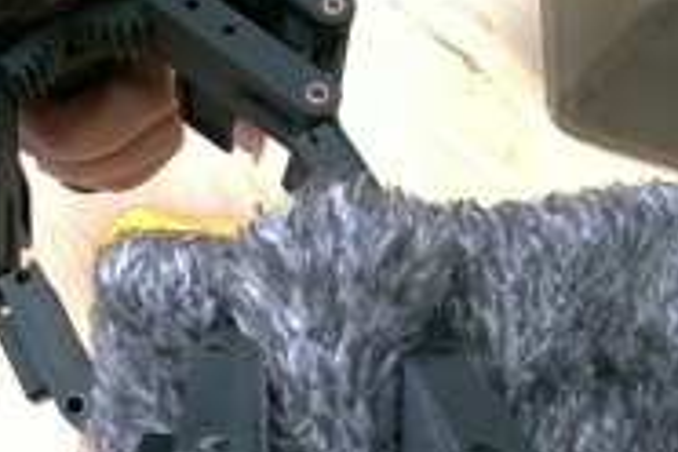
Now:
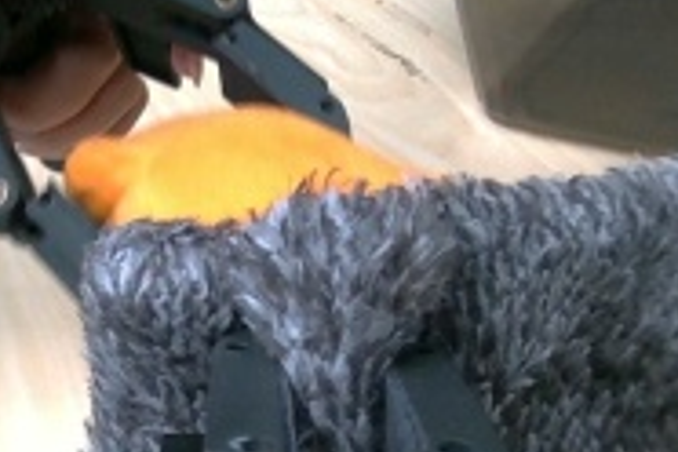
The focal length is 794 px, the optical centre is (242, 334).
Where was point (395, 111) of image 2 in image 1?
[455, 110]
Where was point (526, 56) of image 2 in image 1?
[598, 63]
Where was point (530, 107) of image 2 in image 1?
[601, 119]
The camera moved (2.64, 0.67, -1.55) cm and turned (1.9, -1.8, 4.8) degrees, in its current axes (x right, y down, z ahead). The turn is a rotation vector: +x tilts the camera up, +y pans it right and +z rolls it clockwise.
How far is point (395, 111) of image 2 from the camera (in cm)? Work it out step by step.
Match in image 1: (455, 110)
Lens distortion: small
Without the rotation = (455, 110) rotated by (-1.9, 1.8, -4.8) degrees = (461, 118)
Disparity in x = 461 - 395 = 66 px
Pixels from centre = 461 - 242 = 219 px
Depth = (focal length * move right - pixels from centre * move ahead) / disparity = (794 * 2.64 - 219 * (-1.55)) / 66 = (2096.16 - (-339.45)) / 66 = 2435.61 / 66 = 36.9 cm
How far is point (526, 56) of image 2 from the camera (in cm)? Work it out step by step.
Match in image 1: (598, 63)
Lens distortion: small
Without the rotation = (598, 63) rotated by (-1.9, 1.8, -4.8) degrees = (601, 59)
Disparity in x = 601 - 526 = 75 px
Pixels from centre = 601 - 242 = 359 px
Depth = (focal length * move right - pixels from centre * move ahead) / disparity = (794 * 2.64 - 359 * (-1.55)) / 75 = (2096.16 - (-556.45)) / 75 = 2652.61 / 75 = 35.4 cm
